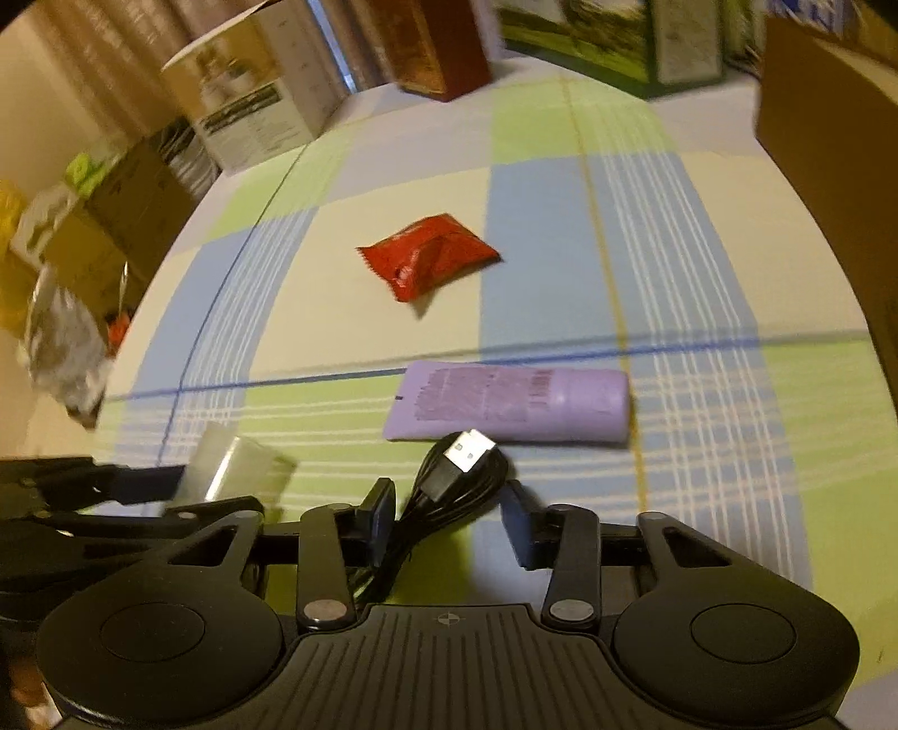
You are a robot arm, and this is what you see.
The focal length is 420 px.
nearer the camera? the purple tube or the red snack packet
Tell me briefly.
The purple tube is closer to the camera.

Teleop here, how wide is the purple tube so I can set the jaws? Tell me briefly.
About 1.3 in across.

